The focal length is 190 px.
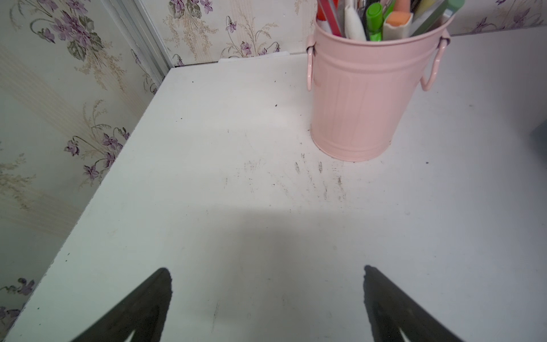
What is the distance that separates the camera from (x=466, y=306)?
13.3 centimetres

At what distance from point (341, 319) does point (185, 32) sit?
47.5cm

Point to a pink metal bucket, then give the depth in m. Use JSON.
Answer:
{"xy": [360, 97], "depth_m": 0.152}

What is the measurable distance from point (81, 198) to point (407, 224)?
0.406 m

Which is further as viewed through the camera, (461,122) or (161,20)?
(161,20)

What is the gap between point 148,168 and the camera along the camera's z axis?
25.8 centimetres

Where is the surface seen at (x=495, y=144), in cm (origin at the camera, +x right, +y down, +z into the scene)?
(23.2, -2.3, 19.7)

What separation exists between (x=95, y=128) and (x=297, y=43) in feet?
1.237

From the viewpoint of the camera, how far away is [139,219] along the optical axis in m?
0.216

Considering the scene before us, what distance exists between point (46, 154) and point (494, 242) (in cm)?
47.1

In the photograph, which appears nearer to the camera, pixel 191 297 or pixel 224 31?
pixel 191 297

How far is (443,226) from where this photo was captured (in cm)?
16.3

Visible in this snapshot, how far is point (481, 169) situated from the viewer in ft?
0.606

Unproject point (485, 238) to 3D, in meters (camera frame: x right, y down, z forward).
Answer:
(0.172, 0.052, 0.153)

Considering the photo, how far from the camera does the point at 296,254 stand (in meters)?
0.169

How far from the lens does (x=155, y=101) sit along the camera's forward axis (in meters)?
0.350

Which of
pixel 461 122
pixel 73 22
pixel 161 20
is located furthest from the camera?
pixel 161 20

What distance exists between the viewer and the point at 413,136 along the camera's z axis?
21.7 cm
